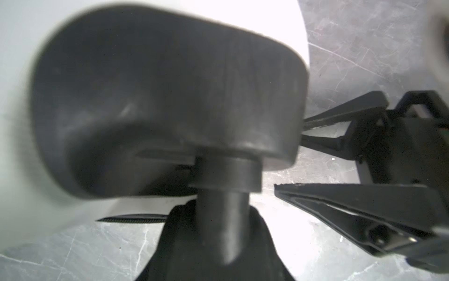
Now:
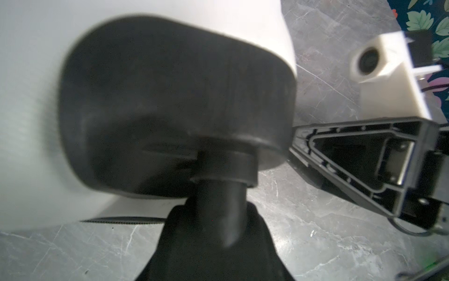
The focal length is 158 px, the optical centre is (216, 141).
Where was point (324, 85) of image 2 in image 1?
[343, 62]
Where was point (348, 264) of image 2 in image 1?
[390, 271]
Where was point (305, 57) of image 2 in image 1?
[318, 32]
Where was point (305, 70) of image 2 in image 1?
[319, 47]
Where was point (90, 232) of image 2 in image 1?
[98, 254]
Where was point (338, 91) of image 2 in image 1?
[362, 66]
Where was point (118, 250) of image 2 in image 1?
[128, 271]
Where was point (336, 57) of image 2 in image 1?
[356, 26]
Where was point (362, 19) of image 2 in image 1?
out of view
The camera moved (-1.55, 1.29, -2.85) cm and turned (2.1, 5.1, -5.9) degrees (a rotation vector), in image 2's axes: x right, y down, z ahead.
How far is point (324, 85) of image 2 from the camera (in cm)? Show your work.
Same point in image 1: (343, 62)
Lens distortion: small
Without the rotation = (343, 62) rotated by (-2.1, -5.1, 5.9) degrees = (326, 86)
Disparity in x = 326 - 324 = 2 px, too small to triangulate
Depth ≈ 36.3 cm
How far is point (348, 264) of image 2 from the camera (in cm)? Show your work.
Same point in image 1: (390, 271)
Lens distortion: small, but non-square pixels can throw off triangulation
Depth ≈ 28.2 cm
